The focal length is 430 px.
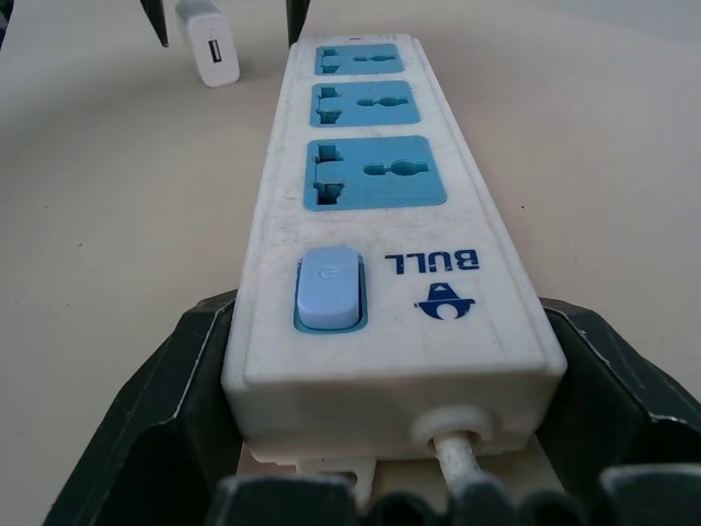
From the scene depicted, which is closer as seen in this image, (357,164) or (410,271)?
(410,271)

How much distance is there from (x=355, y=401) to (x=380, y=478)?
0.031 metres

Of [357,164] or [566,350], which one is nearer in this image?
[566,350]

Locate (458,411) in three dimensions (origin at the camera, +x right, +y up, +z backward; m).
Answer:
(0.018, -0.024, -0.069)

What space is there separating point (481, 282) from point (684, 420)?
34 mm

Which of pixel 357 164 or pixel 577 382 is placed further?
pixel 357 164

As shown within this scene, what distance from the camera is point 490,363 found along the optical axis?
65mm

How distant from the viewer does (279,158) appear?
0.115 metres

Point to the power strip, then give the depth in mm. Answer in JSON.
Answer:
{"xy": [372, 208], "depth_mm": 95}

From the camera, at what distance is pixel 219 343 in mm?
71

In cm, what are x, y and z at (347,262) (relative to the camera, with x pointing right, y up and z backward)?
(0.1, 0.0, -7.7)

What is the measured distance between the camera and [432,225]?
3.50 inches

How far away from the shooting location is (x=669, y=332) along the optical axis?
0.109 m

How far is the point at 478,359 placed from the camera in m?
0.066

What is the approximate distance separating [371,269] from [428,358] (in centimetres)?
2.1

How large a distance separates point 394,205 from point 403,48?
0.386ft

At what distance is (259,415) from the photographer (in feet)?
0.228

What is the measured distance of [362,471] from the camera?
0.082 metres
